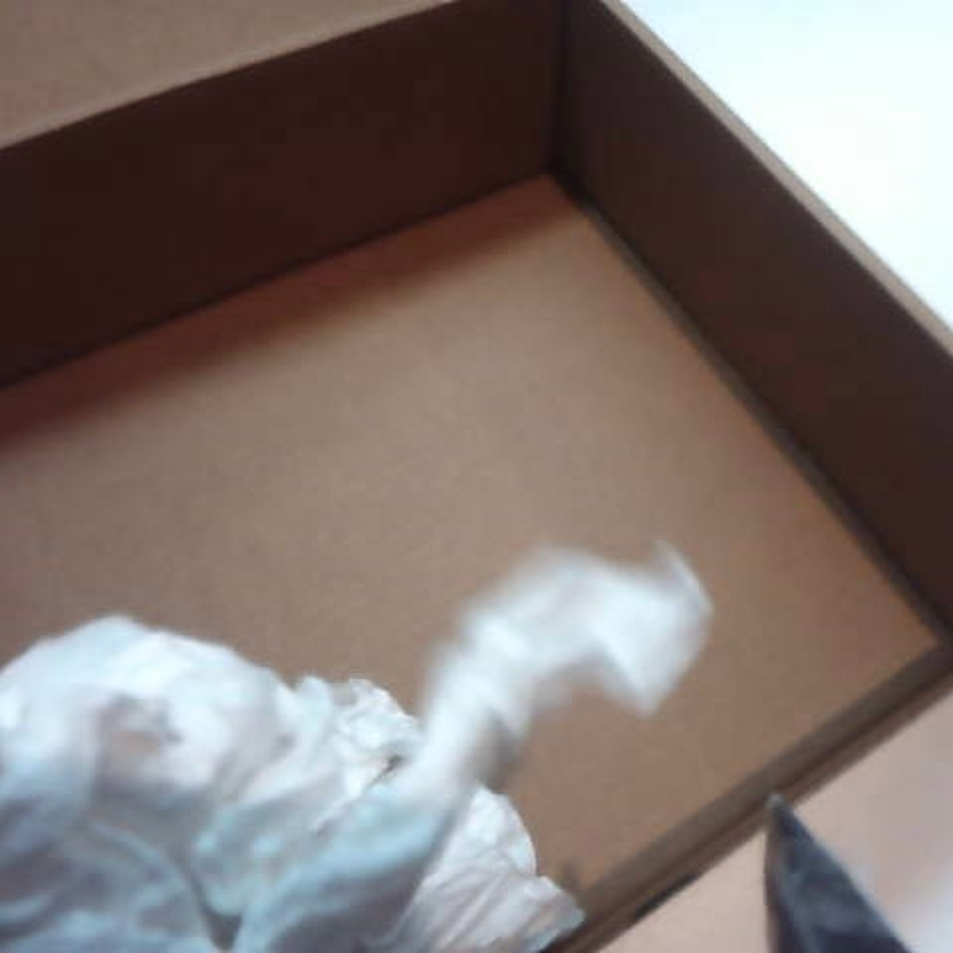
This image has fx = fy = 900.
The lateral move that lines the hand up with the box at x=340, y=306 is 2.3 in left.
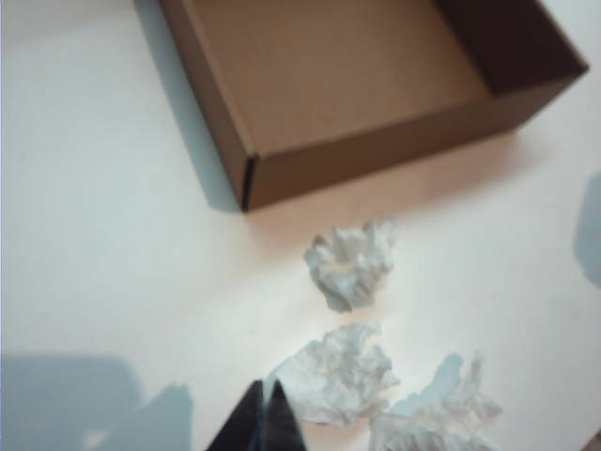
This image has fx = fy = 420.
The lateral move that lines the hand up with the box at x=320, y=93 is 0.6 in right.
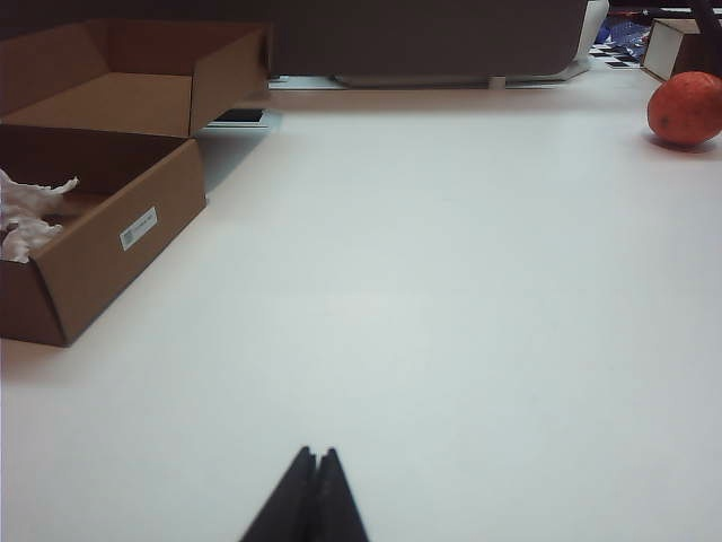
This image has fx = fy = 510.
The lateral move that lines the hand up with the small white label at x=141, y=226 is 6.1 in left.
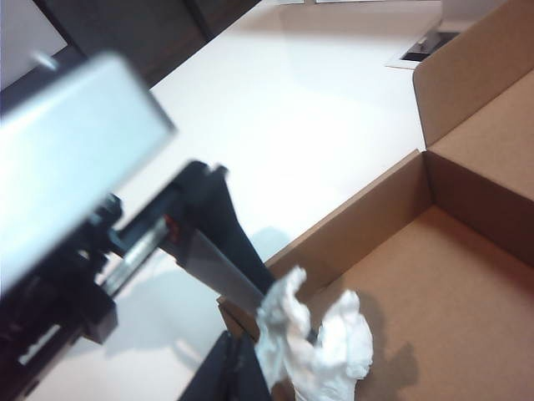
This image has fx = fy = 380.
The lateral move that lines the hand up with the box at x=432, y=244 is 5.0 in right.
